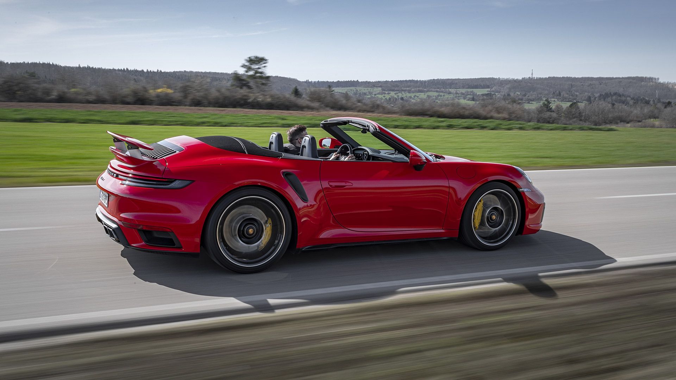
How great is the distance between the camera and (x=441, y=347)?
123 inches

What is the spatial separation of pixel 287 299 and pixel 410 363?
1200mm

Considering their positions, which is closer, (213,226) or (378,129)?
(213,226)

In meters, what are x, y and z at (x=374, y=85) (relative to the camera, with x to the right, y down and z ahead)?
(3.74, -10.64, 55.41)

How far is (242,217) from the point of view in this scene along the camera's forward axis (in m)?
4.30

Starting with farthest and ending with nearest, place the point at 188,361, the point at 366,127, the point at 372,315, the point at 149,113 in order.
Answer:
1. the point at 149,113
2. the point at 366,127
3. the point at 372,315
4. the point at 188,361

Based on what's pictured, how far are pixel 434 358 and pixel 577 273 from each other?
2.18 metres

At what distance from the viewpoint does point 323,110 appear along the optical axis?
3397 centimetres

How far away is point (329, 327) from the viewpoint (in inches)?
134

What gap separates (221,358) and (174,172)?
165 centimetres

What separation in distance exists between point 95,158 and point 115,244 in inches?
312

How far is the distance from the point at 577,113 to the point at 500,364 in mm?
38695

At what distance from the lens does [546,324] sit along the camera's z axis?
11.5 ft

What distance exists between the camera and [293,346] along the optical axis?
310 cm

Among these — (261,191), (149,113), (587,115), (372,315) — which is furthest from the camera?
(587,115)

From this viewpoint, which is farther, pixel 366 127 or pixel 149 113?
pixel 149 113

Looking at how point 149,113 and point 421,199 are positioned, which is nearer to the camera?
point 421,199

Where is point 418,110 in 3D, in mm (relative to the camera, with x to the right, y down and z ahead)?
(4871, -4807, 33031)

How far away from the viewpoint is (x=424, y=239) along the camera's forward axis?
16.3ft

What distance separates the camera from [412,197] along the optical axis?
4.81 meters

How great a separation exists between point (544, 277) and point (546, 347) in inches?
56.0

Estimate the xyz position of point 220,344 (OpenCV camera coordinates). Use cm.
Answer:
(-67, 88, 311)

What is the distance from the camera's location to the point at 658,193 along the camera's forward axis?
29.0 ft
